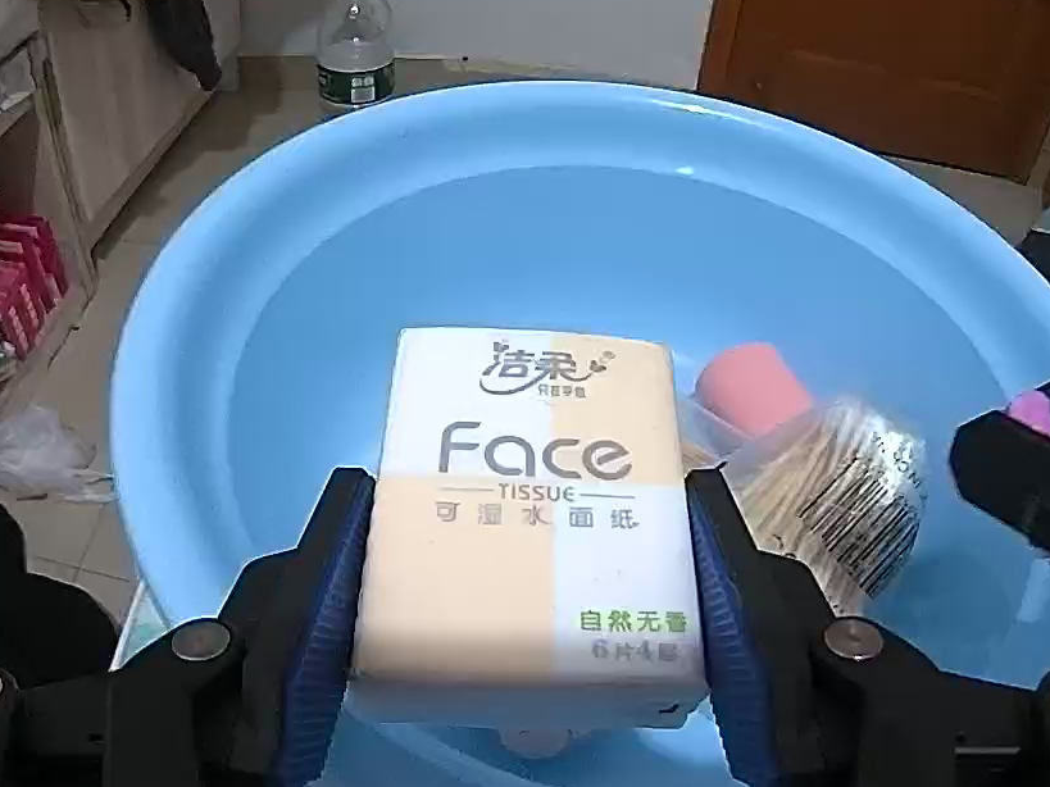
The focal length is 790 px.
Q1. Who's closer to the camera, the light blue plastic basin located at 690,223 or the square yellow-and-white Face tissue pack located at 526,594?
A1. the square yellow-and-white Face tissue pack

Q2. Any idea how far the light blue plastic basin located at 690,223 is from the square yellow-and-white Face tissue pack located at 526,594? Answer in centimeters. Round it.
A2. 20cm

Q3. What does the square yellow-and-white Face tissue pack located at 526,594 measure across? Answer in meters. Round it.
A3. 0.04m

